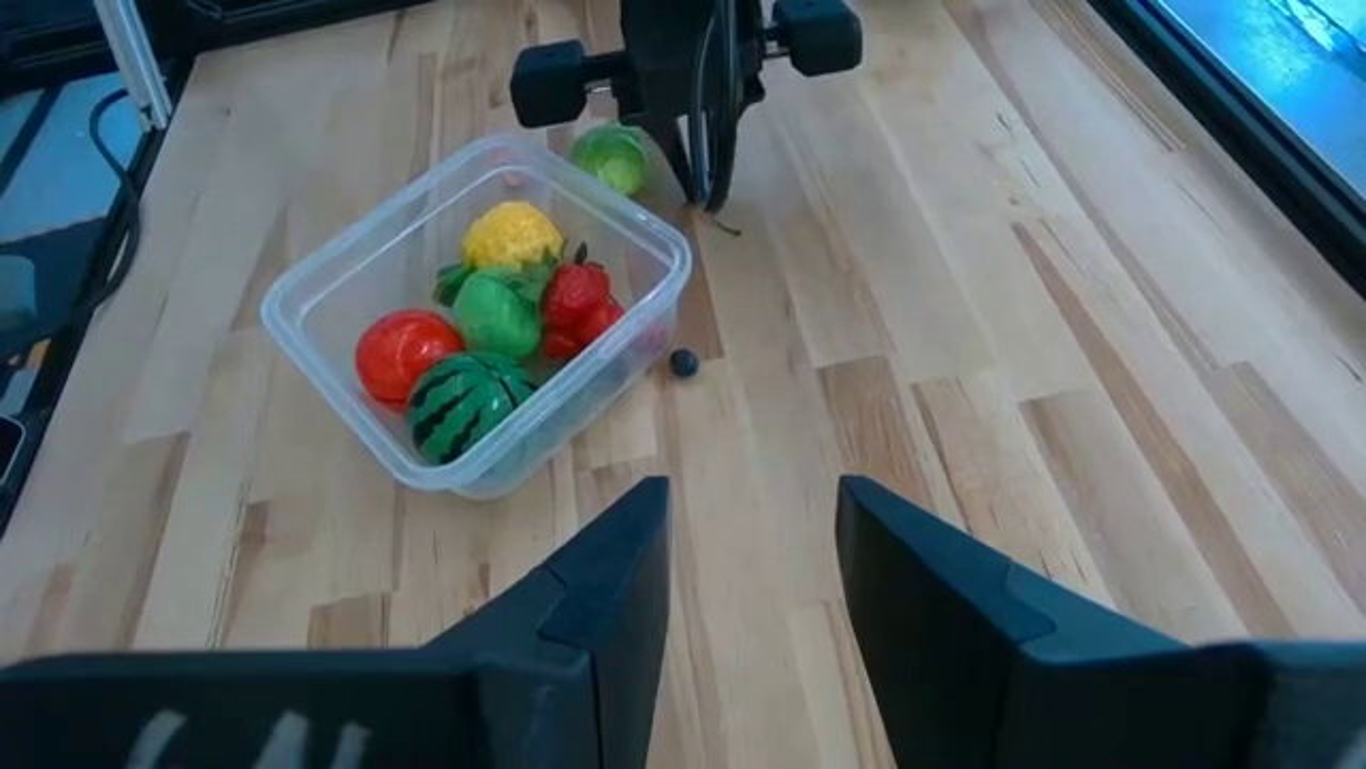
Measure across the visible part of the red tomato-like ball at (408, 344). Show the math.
Real size ~ 5.3 cm
Edge pixels: (366, 389), (438, 314)
Size in the image = sqrt((438 - 366)**2 + (389 - 314)**2) = 104 px
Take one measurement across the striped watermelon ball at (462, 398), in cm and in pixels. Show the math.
Real size ~ 6.0 cm
Edge pixels: (412, 440), (510, 358)
Size in the image = sqrt((510 - 412)**2 + (440 - 358)**2) = 128 px
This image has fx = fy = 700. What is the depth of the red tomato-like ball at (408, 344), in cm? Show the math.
Depth = focal length * real size / size in the image = 700 * 5.3 / 104 = 35.7 cm
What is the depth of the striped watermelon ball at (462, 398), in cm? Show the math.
Depth = focal length * real size / size in the image = 700 * 6.0 / 128 = 32.8 cm
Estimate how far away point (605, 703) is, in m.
0.063
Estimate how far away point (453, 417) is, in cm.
32.1
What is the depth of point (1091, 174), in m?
0.429
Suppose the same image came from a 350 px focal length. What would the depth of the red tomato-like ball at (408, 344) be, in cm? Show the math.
Depth = focal length * real size / size in the image = 350 * 5.3 / 104 = 17.8 cm
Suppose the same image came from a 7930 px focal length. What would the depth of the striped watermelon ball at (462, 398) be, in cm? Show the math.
Depth = focal length * real size / size in the image = 7930 * 6.0 / 128 = 371.7 cm
